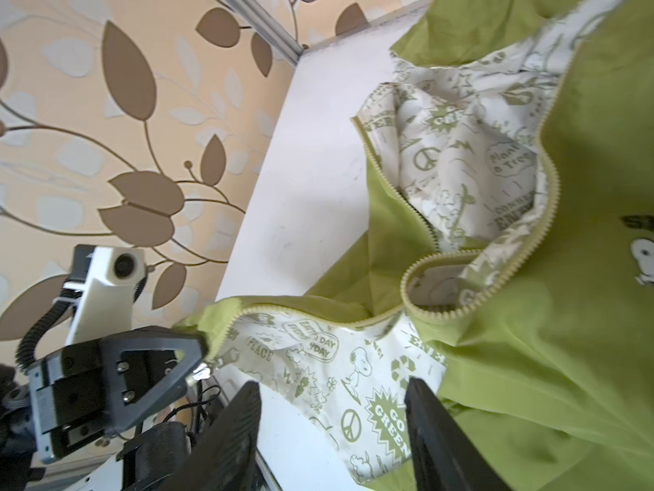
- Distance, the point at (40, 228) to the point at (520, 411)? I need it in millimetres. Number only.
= 719
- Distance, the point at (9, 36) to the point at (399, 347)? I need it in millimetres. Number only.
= 704
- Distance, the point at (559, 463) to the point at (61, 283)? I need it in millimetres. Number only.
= 747
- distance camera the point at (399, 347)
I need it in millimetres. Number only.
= 315
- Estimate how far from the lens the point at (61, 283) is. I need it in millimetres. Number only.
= 528
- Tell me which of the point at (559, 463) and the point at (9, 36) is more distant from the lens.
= point at (9, 36)
